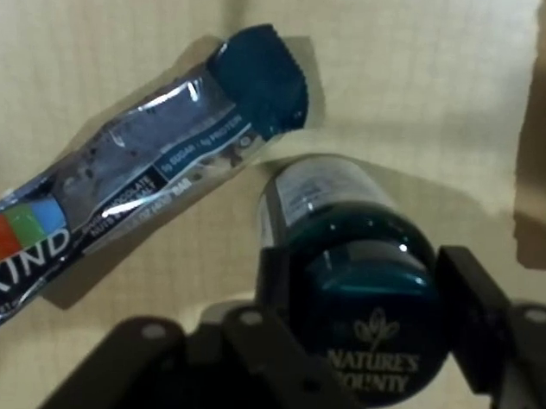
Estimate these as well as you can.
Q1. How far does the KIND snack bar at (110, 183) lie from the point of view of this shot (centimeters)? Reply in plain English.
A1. In camera coordinates, the KIND snack bar at (110, 183) has a depth of 22 centimeters.

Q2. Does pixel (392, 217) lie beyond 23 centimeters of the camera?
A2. Nope

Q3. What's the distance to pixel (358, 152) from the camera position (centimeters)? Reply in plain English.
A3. Pixel (358, 152) is at a depth of 25 centimeters.

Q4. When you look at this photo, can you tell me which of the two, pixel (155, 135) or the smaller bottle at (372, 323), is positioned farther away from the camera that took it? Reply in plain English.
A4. In terms of distance to the camera, between pixel (155, 135) and the smaller bottle at (372, 323) the larger belongs to pixel (155, 135).

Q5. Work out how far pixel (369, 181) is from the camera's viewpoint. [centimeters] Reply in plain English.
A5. The camera sees pixel (369, 181) at a depth of 20 centimeters.

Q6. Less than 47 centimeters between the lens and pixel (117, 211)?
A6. Yep

